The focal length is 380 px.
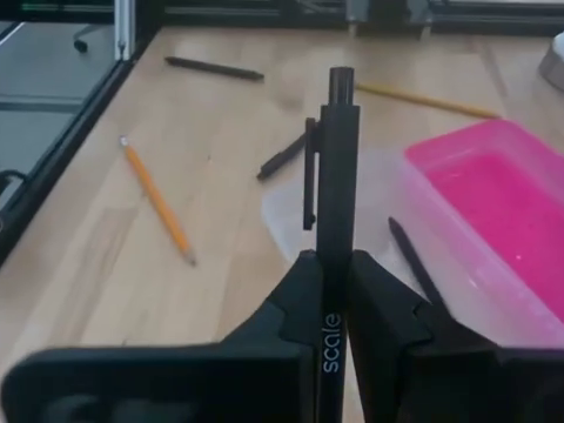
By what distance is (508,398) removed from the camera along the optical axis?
3.6 centimetres

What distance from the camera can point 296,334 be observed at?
0.062 metres

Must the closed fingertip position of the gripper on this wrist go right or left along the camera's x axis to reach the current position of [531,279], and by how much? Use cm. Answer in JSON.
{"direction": "right", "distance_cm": 17.9}

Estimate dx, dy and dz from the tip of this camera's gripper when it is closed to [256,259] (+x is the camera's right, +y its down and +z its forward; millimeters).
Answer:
(-35, 20, 203)

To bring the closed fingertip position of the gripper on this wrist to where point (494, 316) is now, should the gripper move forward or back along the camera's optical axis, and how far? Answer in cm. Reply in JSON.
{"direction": "forward", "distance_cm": 16.0}

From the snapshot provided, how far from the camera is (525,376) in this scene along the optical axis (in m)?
0.034

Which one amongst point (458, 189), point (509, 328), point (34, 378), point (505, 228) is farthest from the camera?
point (458, 189)

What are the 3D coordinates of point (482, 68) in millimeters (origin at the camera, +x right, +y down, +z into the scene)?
(266, -189, 492)

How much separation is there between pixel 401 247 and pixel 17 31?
3077mm

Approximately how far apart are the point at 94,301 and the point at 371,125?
1.043 ft

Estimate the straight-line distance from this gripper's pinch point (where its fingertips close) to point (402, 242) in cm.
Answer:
21.1

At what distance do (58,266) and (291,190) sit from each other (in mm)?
205

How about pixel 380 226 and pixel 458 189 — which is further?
pixel 458 189

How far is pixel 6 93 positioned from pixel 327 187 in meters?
2.475

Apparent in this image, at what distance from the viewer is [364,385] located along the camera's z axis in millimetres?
85

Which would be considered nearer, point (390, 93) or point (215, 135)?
point (215, 135)

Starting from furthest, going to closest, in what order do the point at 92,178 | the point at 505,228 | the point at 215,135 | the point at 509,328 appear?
the point at 215,135
the point at 92,178
the point at 505,228
the point at 509,328

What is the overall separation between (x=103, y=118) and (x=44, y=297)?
231mm

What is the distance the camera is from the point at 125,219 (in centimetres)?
34.5

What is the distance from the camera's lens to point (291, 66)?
0.507 m

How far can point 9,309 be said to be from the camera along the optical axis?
11.44 inches

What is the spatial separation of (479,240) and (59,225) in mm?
348

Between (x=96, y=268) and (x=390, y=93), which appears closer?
(x=96, y=268)

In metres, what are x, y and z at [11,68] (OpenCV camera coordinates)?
(-1.512, -0.799, 2.185)

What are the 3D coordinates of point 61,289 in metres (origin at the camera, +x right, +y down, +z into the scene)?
(-0.169, 0.060, 0.300)

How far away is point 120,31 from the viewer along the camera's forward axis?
53.3cm

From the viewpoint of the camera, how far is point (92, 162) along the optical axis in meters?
0.396
